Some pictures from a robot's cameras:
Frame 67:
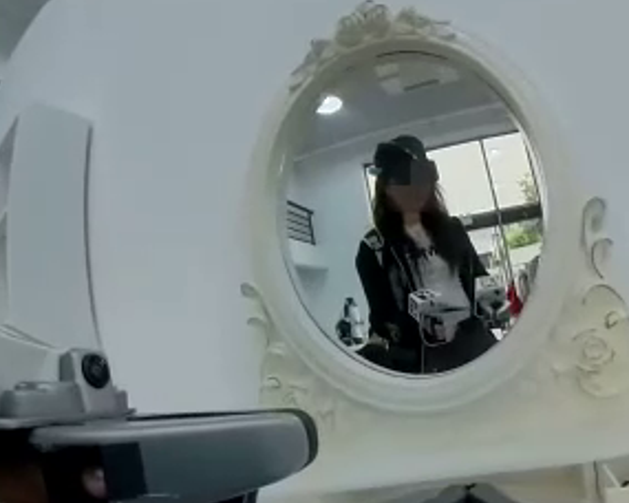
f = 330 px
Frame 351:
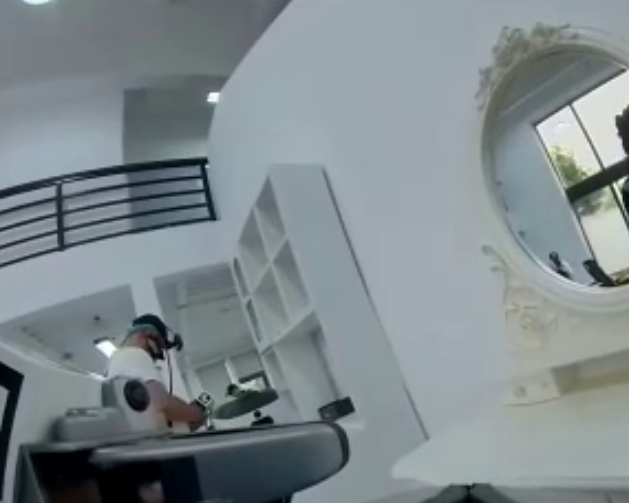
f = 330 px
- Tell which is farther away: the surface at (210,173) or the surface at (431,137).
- The surface at (210,173) lies farther out.
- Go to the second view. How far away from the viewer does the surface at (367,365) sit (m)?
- About 1.26m from the camera.
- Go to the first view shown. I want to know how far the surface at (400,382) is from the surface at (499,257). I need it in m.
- That's roughly 0.25m.
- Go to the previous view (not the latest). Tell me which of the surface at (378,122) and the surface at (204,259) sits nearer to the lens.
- The surface at (378,122), it seems.
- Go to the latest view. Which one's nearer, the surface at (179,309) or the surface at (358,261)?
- The surface at (358,261), by the look of it.
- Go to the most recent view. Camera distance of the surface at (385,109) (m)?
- It's about 1.14m away.
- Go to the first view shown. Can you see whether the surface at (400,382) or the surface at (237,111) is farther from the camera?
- Looks like the surface at (237,111).
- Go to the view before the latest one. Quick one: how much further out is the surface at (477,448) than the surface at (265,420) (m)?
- Approximately 0.25m.
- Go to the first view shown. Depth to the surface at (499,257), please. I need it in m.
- 0.45m, roughly.
